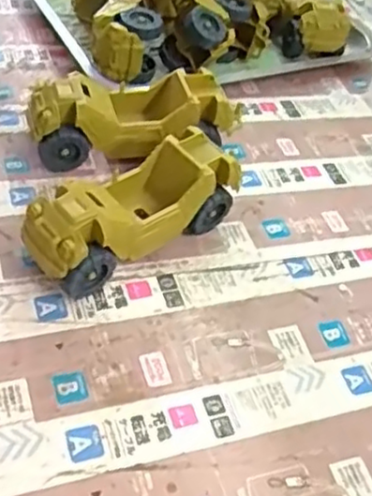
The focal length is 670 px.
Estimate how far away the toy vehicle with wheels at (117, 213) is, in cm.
47.5
